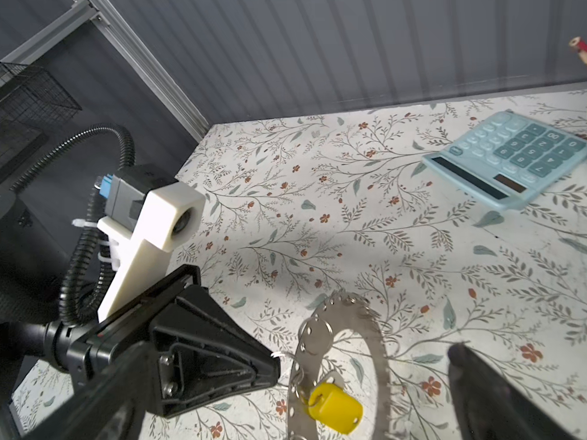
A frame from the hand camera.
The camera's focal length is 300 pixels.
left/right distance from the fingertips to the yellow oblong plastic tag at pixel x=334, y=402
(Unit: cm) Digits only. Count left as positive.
-2.3
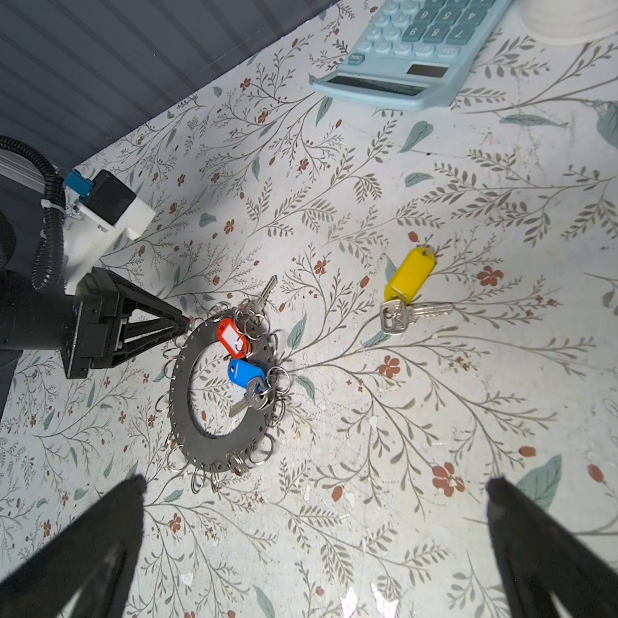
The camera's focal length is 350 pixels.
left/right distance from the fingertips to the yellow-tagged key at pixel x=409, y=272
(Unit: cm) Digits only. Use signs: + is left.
-7.4
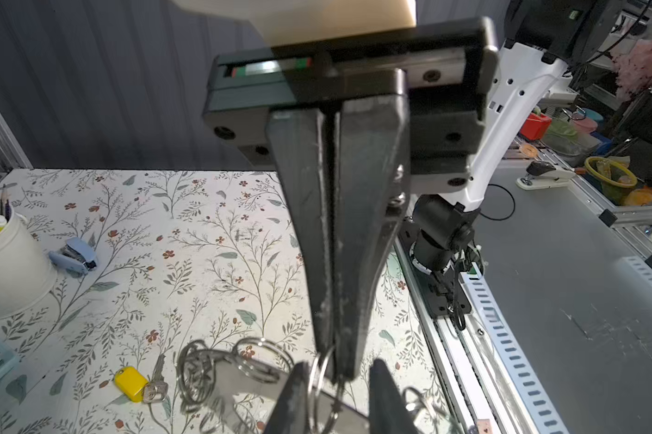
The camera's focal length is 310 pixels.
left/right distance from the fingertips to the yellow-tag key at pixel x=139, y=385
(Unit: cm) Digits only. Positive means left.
22.9
